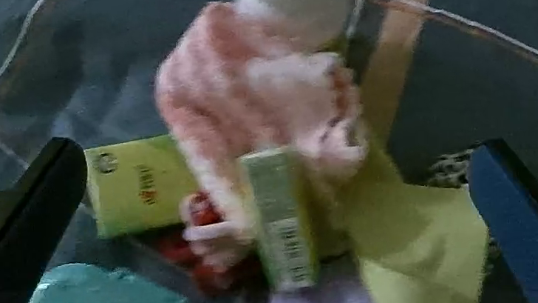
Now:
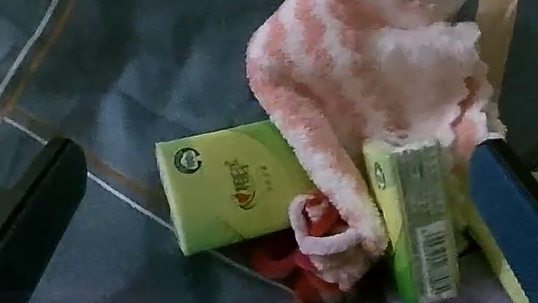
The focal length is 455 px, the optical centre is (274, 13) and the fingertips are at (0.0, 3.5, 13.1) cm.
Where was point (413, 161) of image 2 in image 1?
[261, 166]
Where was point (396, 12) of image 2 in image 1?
[263, 45]
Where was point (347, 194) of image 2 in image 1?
[223, 193]
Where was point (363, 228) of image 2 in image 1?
[234, 221]
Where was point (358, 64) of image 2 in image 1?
[234, 88]
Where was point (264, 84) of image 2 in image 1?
[168, 105]
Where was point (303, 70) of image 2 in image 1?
[194, 93]
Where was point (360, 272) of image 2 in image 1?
[234, 258]
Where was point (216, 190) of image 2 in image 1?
[128, 187]
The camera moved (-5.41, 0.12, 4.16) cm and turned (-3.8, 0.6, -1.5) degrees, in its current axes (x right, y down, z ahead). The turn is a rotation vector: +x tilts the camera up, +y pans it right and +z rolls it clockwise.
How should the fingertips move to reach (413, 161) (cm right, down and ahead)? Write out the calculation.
In image 1: (261, 166)
Lens distortion: noticeable, but triangulation still works here
With the camera's turn undone = (261, 166) rotated by (3.8, -0.6, 1.5) degrees = (253, 133)
Disparity in x = 253 - 413 = -160 px
Pixels from centre = 253 - 274 = -21 px
Depth = (focal length * move right - pixels from centre * move ahead) / disparity = (455 * (-5.41) - (-21) * 4.16) / (-160) = (-2461.55 - (-87.36)) / (-160) = -2374.19 / (-160) = 14.8 cm
Right of the camera ≈ 4.9 cm
Down from the camera ≈ 5.2 cm
From the fingertips = (right, down, depth) - fingertips = (4.9, 5.2, 14.8) - (0.0, 3.5, 13.1) = (4.9, 1.7, 1.7) cm
Would the fingertips close on that exact spot? no
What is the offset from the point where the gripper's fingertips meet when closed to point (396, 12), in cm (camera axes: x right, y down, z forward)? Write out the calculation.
In image 1: (263, 45)
Lens distortion: small
With the camera's turn undone = (263, 45) rotated by (3.8, -0.6, 1.5) degrees = (258, 14)
Disparity in x = 258 - 396 = -138 px
Pixels from centre = 258 - 274 = -16 px
Depth = (focal length * move right - pixels from centre * move ahead) / disparity = (455 * (-5.41) - (-16) * 4.16) / (-138) = (-2461.55 - (-66.56)) / (-138) = -2394.99 / (-138) = 17.4 cm
Right of the camera ≈ 4.8 cm
Down from the camera ≈ 0.0 cm
From the fingertips = (right, down, depth) - fingertips = (4.8, 0.0, 17.4) - (0.0, 3.5, 13.1) = (4.8, -3.5, 4.3) cm
Would the fingertips close on that exact spot? no
